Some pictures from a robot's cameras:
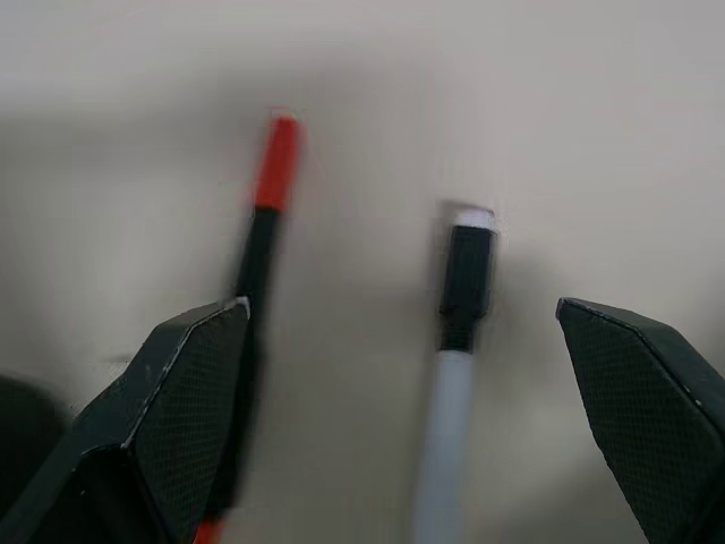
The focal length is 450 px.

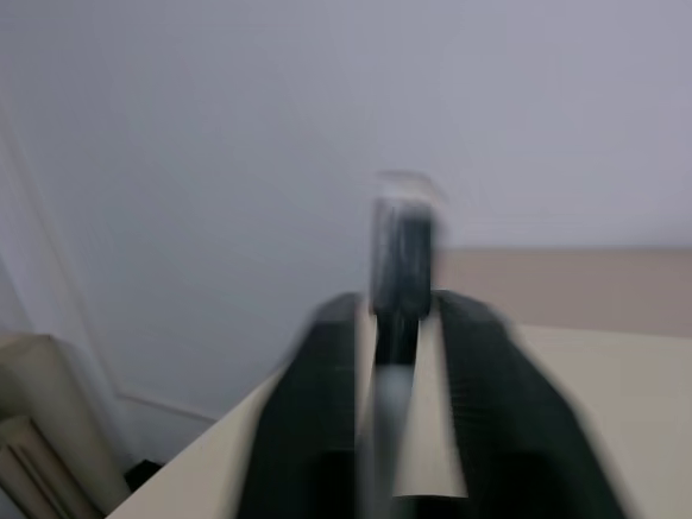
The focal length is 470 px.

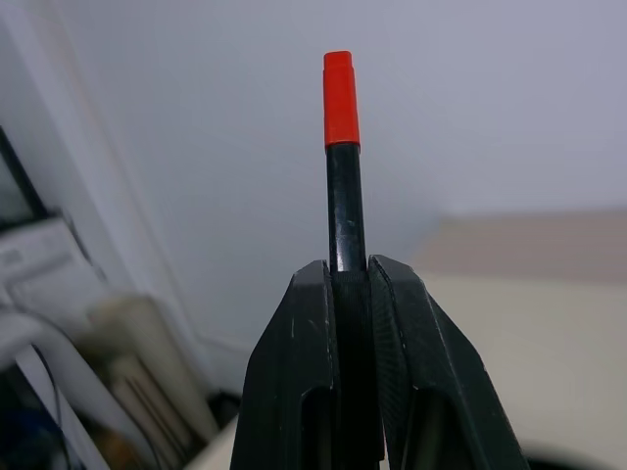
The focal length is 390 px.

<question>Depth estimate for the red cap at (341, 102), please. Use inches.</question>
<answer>approx. 4.5 inches</answer>
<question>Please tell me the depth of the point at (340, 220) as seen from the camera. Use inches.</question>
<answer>approx. 4.0 inches</answer>
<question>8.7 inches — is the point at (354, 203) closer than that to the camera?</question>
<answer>yes</answer>
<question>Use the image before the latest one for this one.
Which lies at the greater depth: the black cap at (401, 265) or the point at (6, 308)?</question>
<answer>the point at (6, 308)</answer>
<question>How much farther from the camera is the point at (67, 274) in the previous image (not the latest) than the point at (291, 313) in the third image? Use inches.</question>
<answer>40.6 inches</answer>
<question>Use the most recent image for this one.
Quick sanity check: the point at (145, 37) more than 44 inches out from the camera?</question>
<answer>no</answer>
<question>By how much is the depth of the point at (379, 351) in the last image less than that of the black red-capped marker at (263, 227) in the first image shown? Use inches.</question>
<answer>2.2 inches</answer>
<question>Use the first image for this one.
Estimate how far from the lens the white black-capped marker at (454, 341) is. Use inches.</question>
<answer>approx. 4.6 inches</answer>
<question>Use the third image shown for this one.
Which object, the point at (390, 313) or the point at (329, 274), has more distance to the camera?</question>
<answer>the point at (329, 274)</answer>
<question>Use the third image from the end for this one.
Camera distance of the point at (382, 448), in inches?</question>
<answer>approx. 4.4 inches</answer>
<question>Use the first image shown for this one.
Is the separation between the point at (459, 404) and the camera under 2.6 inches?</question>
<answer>no</answer>
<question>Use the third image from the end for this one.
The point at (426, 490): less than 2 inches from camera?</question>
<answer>no</answer>
